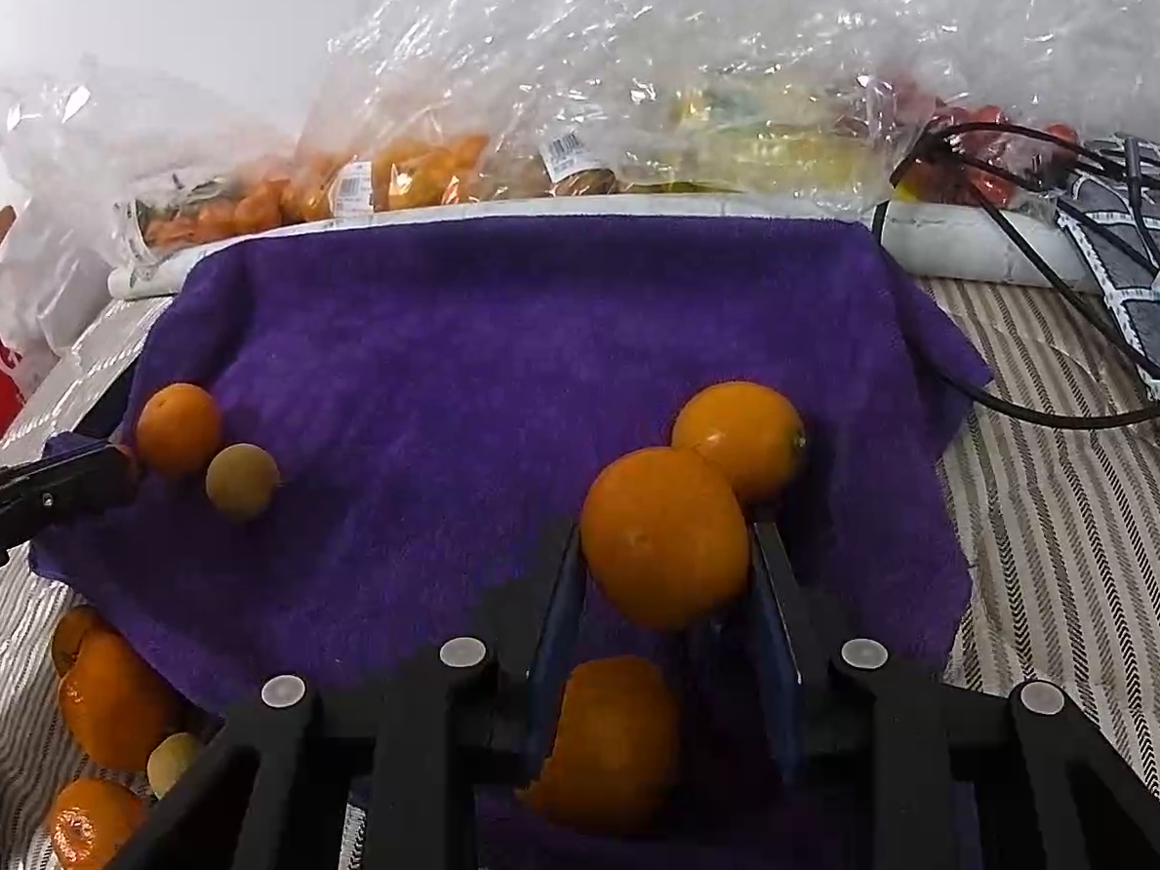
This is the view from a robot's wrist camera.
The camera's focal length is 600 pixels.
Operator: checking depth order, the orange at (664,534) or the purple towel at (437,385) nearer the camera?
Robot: the orange
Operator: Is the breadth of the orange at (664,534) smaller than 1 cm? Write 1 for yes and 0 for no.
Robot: 0
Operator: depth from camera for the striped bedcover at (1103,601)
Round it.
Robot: 0.12 m
